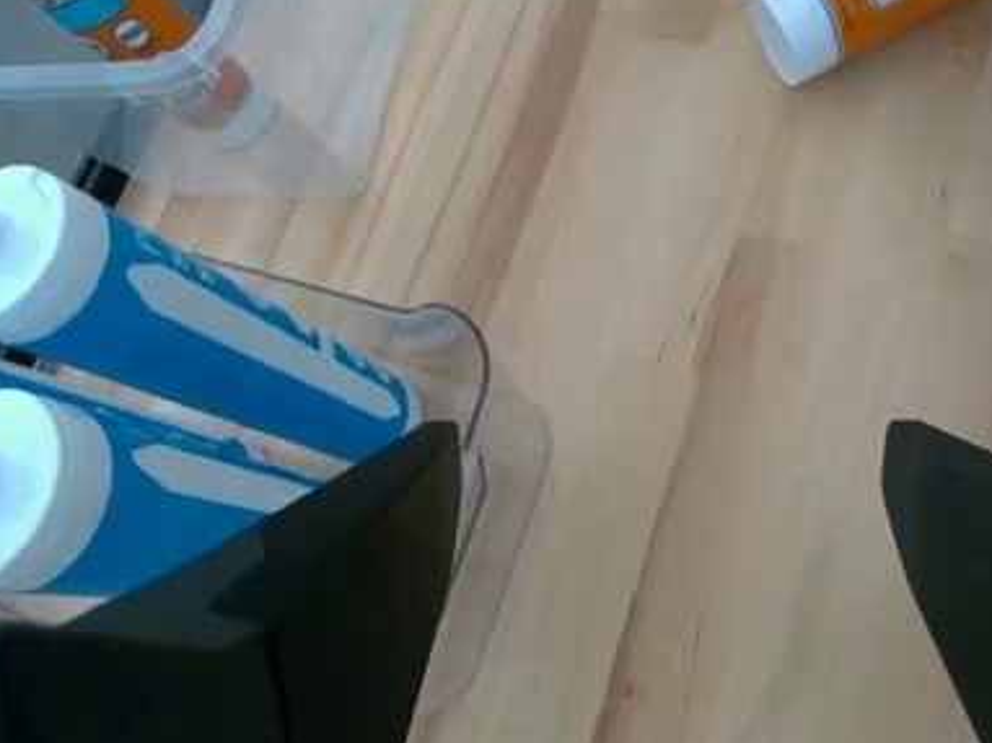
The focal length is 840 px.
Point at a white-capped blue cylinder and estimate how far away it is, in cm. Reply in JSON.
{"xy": [45, 273], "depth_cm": 21.6}
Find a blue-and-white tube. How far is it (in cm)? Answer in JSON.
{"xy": [63, 500], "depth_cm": 19.6}
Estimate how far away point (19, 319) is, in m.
0.218
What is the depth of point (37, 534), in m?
0.191
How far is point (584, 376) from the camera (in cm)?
40.4
